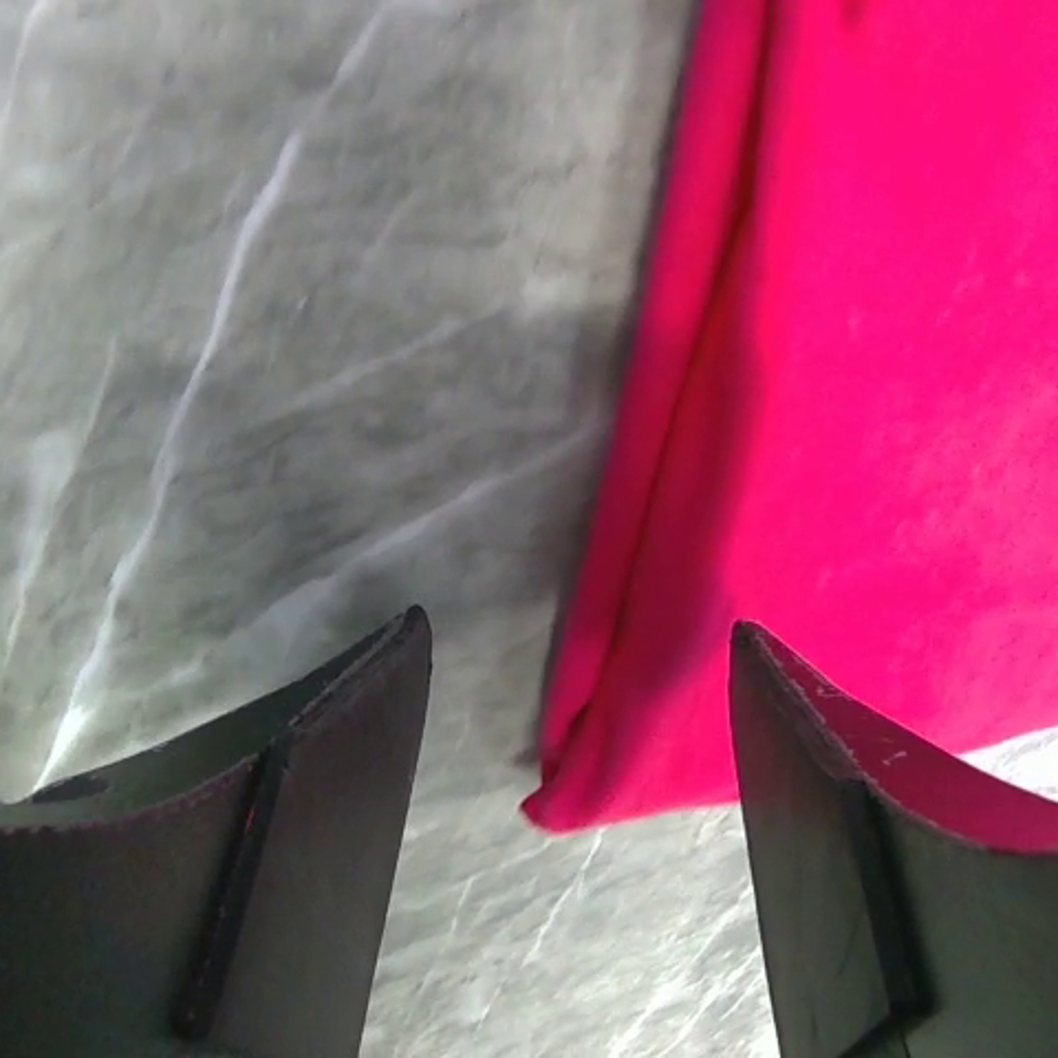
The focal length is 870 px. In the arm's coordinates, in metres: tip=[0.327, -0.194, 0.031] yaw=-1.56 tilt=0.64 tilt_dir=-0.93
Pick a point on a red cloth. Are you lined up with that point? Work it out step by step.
Red cloth: at (970, 417)
Spot straight below the gripper: (529, 583)
Offset right in the picture ≈ 0.095 m
Offset up in the picture ≈ 0.022 m
Picture right, in the arm's axes = (cos(yaw), sin(yaw)) = (cos(-1.56), sin(-1.56)) = (0.011, -1.000)
Picture up, in the arm's axes = (-sin(yaw), cos(yaw)) = (1.000, 0.011)
Move = offset right * picture right + offset up * picture up = 0.095 * (0.011, -1.000) + 0.022 * (1.000, 0.011) = (0.023, -0.095) m
New position = tip + move = (0.327, -0.194) + (0.023, -0.095) = (0.350, -0.289) m
Length of the move = sqrt(0.023^2 + (-0.095)^2) = 0.098 m
Lined up (within 0.02 m)? 0.098 >= 0.02, so no
